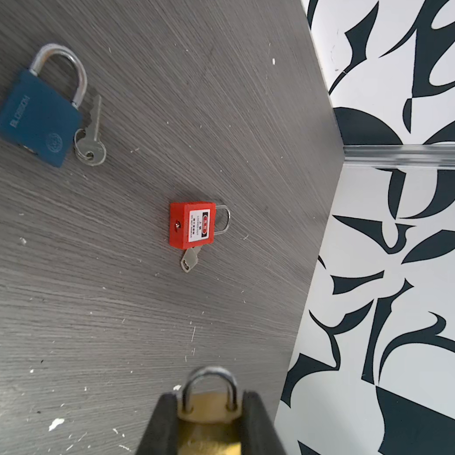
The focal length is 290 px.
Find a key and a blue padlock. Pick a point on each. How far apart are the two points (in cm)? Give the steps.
Key: pixel (89, 149), depth ~ 19.7 cm
Blue padlock: pixel (37, 120), depth ~ 16.2 cm
Offset across the image ~ 1.6 cm
Depth offset = 19.7 - 16.2 = 3.5 cm
Distance = sqrt(offset across the image**2 + depth offset**2) = sqrt(1.6**2 + 3.5**2) = 3.8 cm
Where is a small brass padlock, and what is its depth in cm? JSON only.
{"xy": [209, 411], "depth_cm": 8.2}
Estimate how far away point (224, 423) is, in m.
0.08
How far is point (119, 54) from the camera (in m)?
0.21
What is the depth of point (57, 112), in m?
0.17
